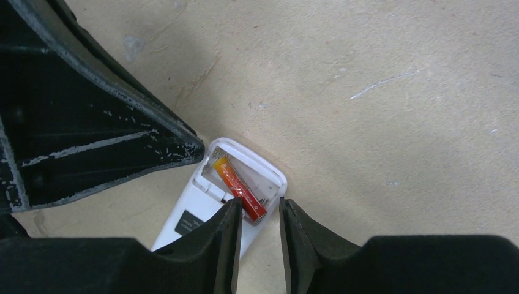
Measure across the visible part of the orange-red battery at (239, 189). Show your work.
Physical size ≈ 4.3 cm
Endpoints: (218, 159), (261, 218)
Size in the image = √((261 − 218)² + (218 − 159)²) = 73 px
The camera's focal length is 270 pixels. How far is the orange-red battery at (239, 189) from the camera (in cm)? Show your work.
Depth = focal length × physical size / size in the image = 270 × 4.3 / 73 = 15.9 cm
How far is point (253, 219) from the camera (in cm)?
15.6
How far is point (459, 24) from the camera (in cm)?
13.9
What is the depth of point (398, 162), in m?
0.15
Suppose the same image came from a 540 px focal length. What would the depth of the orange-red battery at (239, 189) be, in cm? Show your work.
Depth = focal length × physical size / size in the image = 540 × 4.3 / 73 = 31.8 cm
